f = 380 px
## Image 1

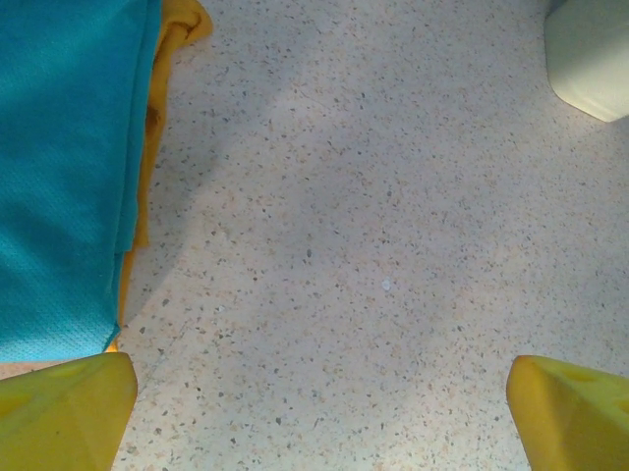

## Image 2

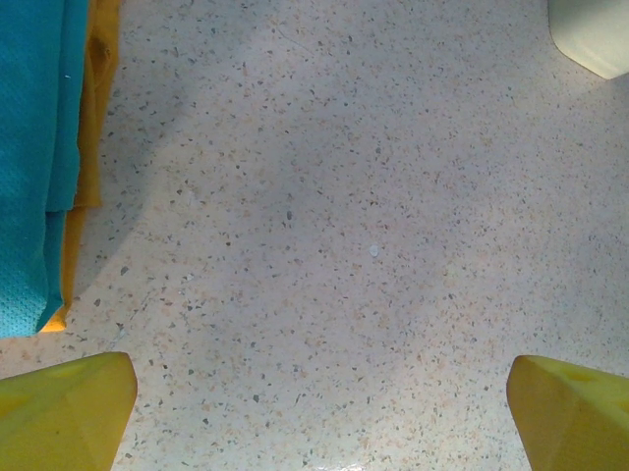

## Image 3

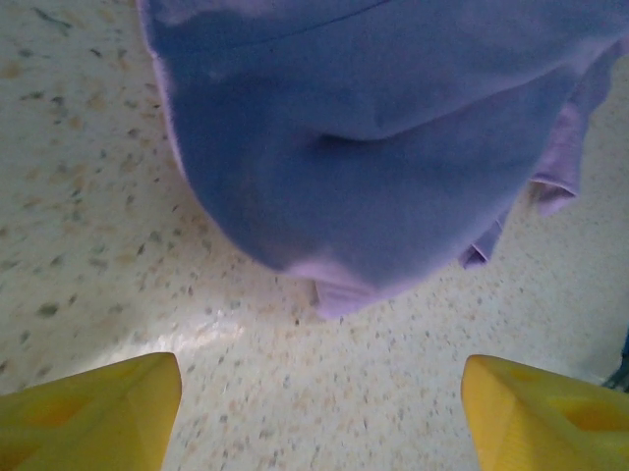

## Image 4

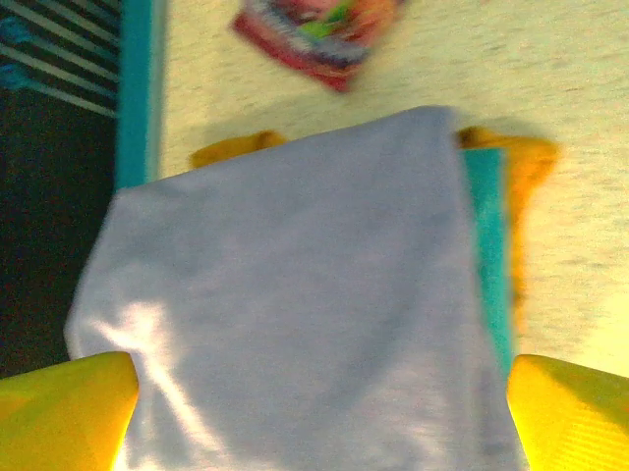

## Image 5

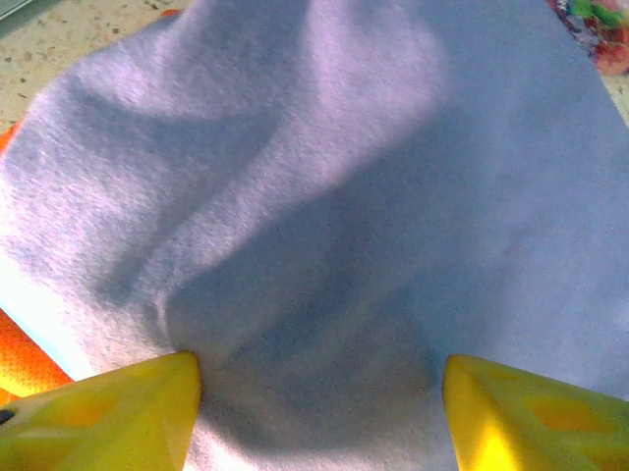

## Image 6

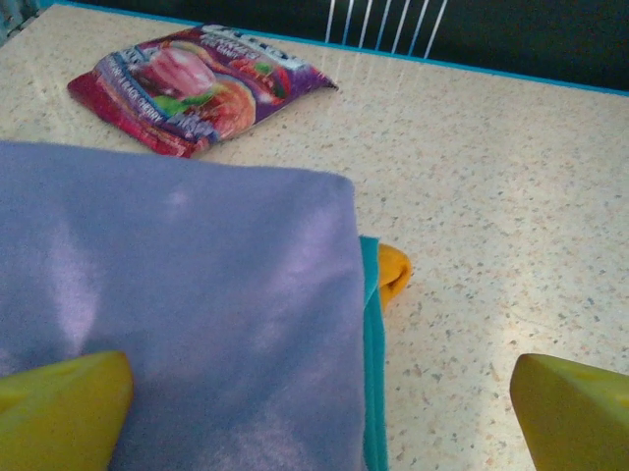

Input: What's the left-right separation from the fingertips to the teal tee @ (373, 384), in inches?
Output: 0.7 in to the right.
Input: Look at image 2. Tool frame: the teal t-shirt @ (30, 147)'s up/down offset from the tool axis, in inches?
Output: 1.6 in up.
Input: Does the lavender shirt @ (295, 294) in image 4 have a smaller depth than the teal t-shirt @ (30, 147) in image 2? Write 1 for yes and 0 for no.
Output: 0
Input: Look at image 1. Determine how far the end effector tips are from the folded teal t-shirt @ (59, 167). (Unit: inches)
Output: 5.2 in.
